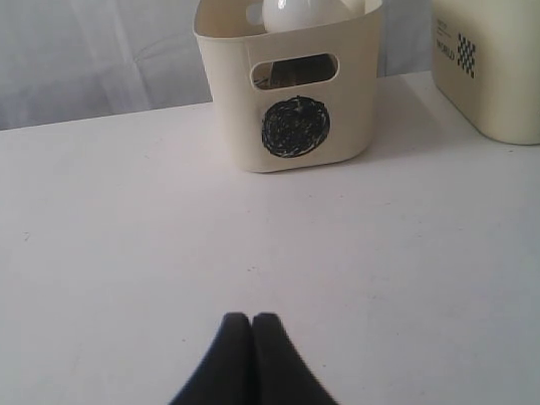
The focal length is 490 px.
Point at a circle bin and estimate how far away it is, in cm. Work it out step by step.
Location: (293, 92)
Edge pixels: (210, 85), (375, 85)
Size in the image = 375 − 210 = 165 px
True size ≈ 15.8 cm
Distance = focal length × true size / size in the image = 490 × 15.8 / 165 = 46.9 cm
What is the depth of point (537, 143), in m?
0.479
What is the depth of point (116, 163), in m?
0.589
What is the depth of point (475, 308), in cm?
32.9
